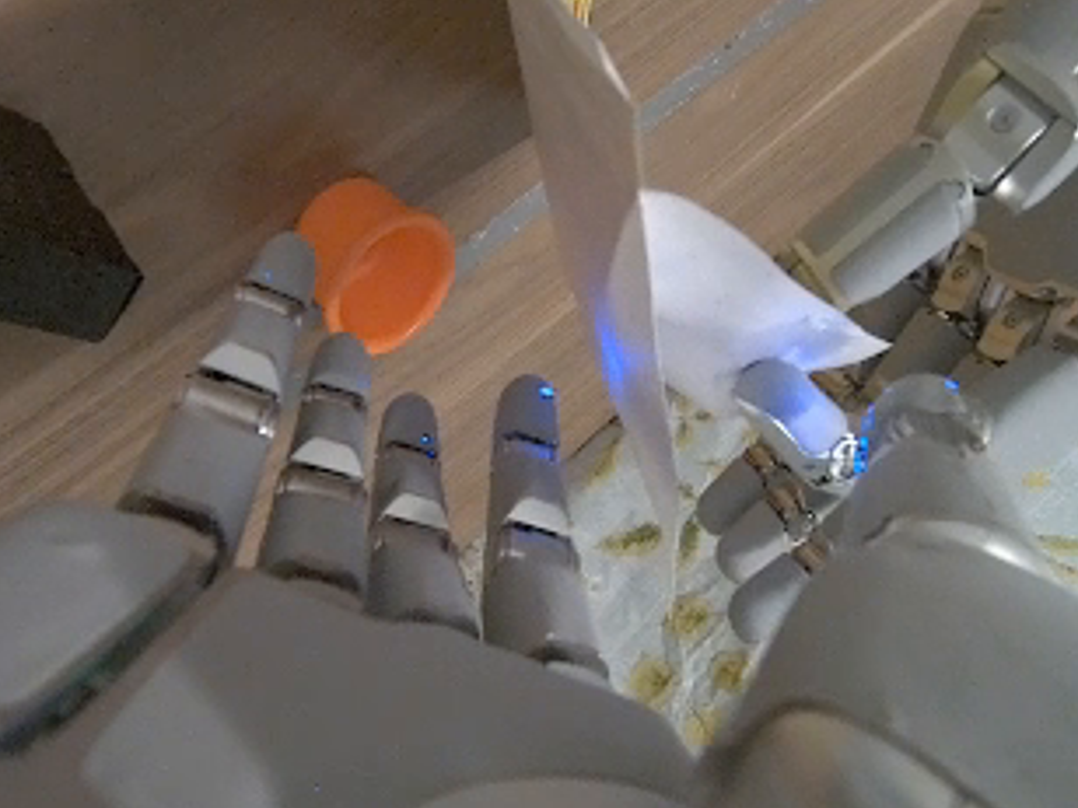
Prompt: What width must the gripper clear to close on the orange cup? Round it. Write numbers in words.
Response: six centimetres

